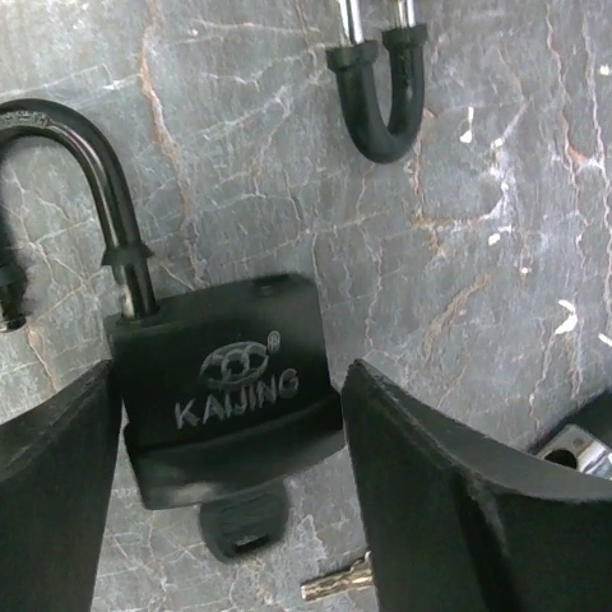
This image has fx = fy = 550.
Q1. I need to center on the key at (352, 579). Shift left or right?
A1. Right.

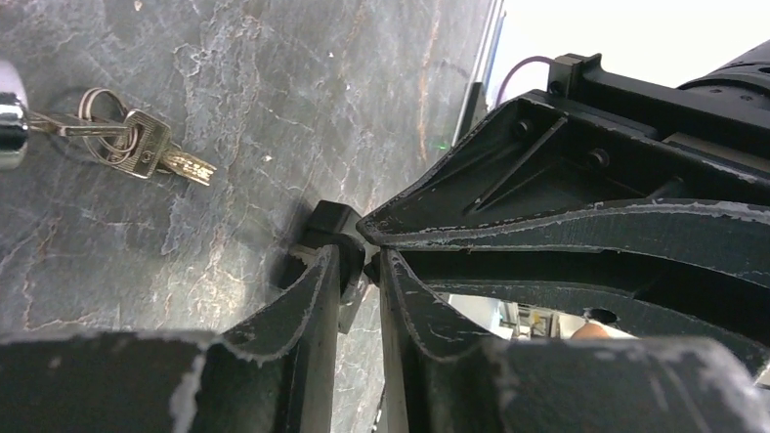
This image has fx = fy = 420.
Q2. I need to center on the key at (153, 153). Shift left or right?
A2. Left.

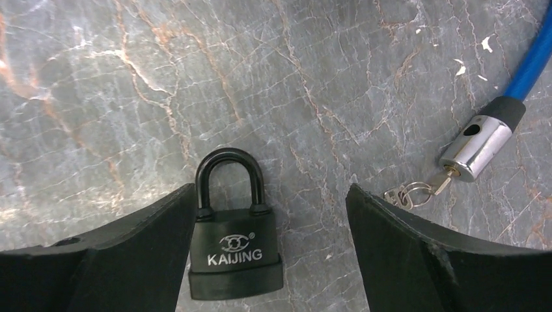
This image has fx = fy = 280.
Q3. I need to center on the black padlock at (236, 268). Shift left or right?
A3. Left.

